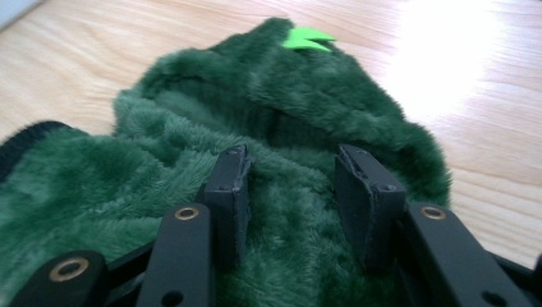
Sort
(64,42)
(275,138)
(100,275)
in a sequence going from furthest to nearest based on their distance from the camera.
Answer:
(64,42) → (275,138) → (100,275)

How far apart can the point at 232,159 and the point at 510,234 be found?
0.110 m

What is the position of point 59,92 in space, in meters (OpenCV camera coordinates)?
(-0.117, -0.033, 0.153)

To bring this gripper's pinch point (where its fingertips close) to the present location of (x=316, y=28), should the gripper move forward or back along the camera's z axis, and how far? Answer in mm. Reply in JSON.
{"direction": "forward", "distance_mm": 59}

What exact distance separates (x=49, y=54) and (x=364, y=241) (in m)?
0.205

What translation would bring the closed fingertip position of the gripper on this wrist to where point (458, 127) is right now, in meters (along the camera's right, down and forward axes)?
(0.081, -0.019, 0.019)

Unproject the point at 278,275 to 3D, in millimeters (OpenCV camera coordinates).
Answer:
(2, 36, 81)

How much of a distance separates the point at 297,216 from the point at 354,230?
1.8cm

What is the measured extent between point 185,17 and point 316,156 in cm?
14.4

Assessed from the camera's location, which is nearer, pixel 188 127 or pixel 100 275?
pixel 100 275

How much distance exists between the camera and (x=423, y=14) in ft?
0.576

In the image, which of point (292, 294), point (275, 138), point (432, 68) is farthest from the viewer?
point (432, 68)

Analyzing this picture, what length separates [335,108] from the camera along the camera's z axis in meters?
0.095

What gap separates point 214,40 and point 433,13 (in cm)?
14.0

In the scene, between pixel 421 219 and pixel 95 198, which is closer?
pixel 421 219

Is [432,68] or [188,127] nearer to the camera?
[188,127]

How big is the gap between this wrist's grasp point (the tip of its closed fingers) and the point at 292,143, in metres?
0.016

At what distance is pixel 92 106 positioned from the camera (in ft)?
0.481

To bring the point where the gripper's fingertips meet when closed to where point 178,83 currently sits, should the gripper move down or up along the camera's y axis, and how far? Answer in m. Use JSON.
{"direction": "up", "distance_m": 0.034}

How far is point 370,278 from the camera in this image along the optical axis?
80mm

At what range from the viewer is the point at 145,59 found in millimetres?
163

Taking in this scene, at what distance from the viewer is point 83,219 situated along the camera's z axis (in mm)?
86

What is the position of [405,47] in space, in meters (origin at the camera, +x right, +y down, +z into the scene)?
(0.079, -0.061, 0.160)

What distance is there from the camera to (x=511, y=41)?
0.160m

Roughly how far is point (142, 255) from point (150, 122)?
53mm

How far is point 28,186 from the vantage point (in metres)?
0.090

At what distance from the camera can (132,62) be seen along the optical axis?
16.3cm
